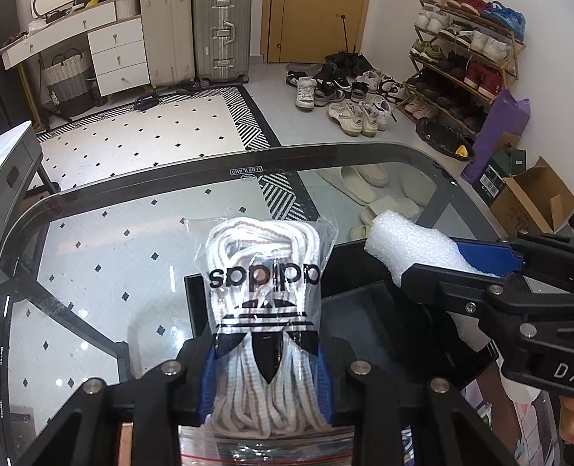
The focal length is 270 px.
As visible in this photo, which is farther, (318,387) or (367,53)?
(367,53)

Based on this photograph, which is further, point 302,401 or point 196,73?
point 196,73

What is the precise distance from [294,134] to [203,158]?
939 millimetres

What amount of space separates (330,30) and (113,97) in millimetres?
1781

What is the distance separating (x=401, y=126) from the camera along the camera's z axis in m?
1.426

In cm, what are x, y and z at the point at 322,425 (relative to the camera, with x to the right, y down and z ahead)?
(1.5, 7.3, 8.3)

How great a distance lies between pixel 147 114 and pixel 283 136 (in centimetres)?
78.4

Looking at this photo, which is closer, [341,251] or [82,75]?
[341,251]

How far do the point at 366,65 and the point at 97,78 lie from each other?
197.3 centimetres

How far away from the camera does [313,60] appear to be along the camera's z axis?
2.006 metres

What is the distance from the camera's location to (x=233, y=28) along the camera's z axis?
1.231 meters

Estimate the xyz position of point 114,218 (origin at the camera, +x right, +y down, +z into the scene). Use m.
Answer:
(-0.569, -0.055, 0.758)

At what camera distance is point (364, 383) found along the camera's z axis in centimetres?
6.8

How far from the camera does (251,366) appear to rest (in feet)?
0.284

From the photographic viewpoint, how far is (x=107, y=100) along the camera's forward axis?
1.341m

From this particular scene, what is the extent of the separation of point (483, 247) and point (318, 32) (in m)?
2.381

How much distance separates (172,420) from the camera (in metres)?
0.052

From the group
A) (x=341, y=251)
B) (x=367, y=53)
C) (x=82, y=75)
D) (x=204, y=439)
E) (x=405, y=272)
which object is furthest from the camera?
(x=367, y=53)

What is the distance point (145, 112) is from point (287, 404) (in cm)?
161.1

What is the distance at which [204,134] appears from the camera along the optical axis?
1.129m

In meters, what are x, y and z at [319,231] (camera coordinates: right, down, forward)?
(0.015, -0.001, 0.120)

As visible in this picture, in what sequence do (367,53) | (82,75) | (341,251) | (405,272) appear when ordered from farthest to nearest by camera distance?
(367,53) > (82,75) > (341,251) > (405,272)

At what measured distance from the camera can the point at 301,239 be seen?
0.367 feet
